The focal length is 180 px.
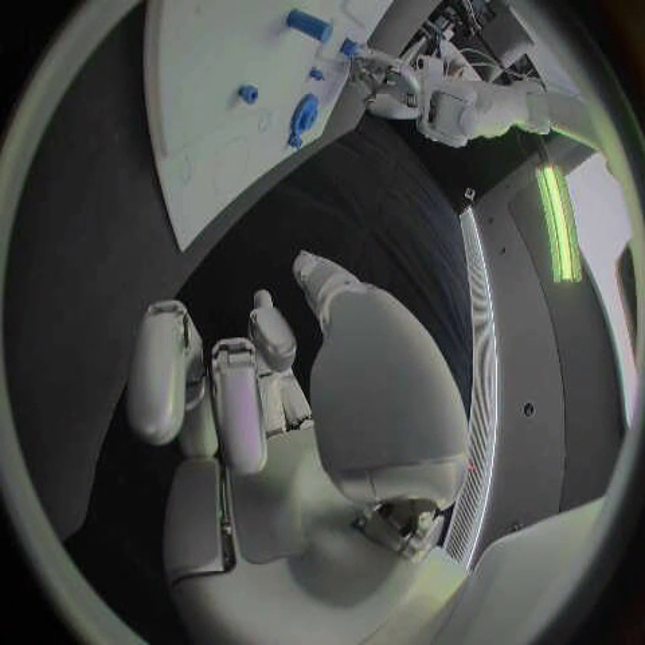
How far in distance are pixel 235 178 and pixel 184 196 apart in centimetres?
8.9

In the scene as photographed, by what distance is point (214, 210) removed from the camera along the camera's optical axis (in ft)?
0.683

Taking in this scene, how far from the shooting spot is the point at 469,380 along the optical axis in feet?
4.968

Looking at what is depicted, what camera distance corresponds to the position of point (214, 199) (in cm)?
19.3

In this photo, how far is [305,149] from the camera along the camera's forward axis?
0.389 metres

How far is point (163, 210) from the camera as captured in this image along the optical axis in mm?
128

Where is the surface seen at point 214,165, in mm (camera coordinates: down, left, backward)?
(-138, 114, -154)

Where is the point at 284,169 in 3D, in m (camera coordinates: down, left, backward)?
(-0.281, 0.076, -0.361)

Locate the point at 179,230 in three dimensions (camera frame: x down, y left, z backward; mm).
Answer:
(-83, 158, -163)

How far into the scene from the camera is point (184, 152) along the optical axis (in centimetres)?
10.6

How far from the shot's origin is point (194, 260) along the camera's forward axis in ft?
0.794

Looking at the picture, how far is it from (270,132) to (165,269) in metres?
0.208

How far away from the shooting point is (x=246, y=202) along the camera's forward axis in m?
0.301

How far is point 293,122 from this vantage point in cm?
22.1
